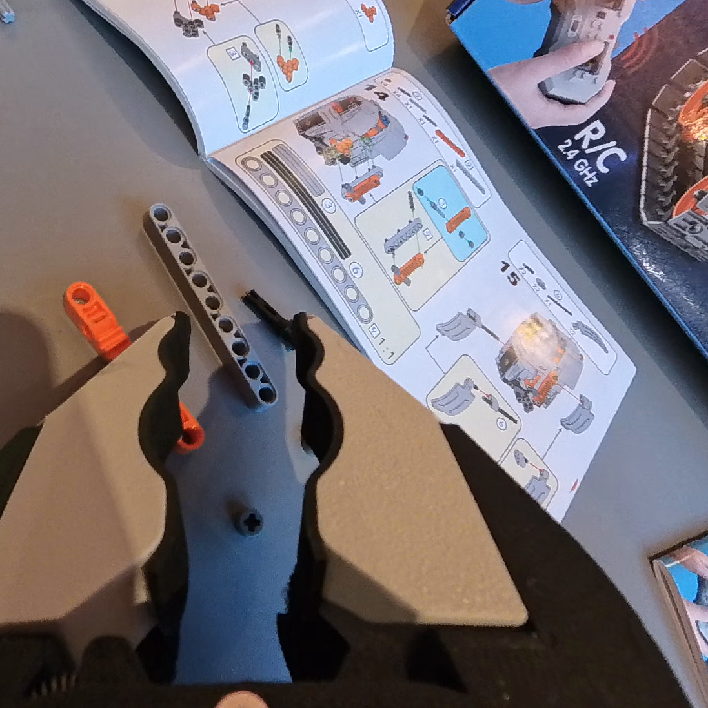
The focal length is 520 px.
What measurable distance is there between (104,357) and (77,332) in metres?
0.011

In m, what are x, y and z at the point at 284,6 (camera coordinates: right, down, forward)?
(-0.030, -0.136, 0.204)

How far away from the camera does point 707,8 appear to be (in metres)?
0.231

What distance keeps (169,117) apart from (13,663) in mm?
174

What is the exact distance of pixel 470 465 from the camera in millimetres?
91

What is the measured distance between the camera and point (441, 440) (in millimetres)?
95

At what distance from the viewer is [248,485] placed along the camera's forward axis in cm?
14.7

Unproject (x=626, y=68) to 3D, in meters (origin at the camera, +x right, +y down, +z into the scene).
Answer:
(0.106, -0.117, 0.244)

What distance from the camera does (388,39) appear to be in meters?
0.244

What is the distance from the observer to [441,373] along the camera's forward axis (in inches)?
8.05

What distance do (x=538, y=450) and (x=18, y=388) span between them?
7.35 inches

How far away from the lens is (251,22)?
0.192 m

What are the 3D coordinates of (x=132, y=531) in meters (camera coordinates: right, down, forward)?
(-0.032, 0.025, 0.069)

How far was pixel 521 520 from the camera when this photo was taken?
0.082 meters

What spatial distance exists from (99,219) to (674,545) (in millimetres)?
261

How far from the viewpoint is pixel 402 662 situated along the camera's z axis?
6.0cm
